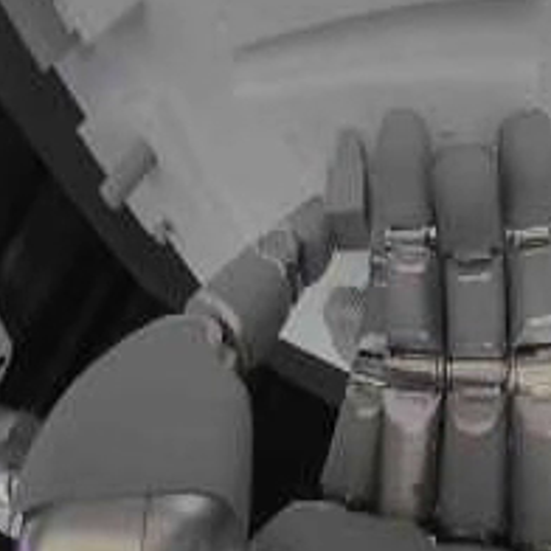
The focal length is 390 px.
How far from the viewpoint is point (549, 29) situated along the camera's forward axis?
0.07m

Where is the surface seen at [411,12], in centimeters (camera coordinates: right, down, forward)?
(3.7, -5.9, 9.2)

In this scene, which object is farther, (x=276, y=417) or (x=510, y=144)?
(x=276, y=417)

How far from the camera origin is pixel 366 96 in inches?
4.39

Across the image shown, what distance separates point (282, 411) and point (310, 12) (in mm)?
790

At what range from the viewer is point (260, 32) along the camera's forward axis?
4.77 inches

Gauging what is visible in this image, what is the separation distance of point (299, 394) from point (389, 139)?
30.22 inches

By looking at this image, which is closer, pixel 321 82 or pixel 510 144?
pixel 510 144

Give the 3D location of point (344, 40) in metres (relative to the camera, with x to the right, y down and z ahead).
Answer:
(0.021, -0.060, 0.111)

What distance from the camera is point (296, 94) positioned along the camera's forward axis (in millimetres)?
129

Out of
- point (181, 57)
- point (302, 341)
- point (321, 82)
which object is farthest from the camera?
point (302, 341)

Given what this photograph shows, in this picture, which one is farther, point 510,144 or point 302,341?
point 302,341

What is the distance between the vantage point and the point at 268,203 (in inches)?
7.76

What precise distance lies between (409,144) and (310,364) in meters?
0.30

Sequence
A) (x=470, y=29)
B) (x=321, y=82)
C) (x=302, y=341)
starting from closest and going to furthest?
(x=470, y=29), (x=321, y=82), (x=302, y=341)

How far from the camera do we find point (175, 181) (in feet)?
0.76

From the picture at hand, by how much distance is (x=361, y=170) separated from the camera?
0.12m

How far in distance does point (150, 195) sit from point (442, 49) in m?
0.23

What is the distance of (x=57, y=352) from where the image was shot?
133.8cm

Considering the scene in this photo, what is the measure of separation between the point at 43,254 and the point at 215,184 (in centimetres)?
122.7

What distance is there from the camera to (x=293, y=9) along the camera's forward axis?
10.7cm

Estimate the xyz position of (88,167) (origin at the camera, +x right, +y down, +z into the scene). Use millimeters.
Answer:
(-217, -100, 410)

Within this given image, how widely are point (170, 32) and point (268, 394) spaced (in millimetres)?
788
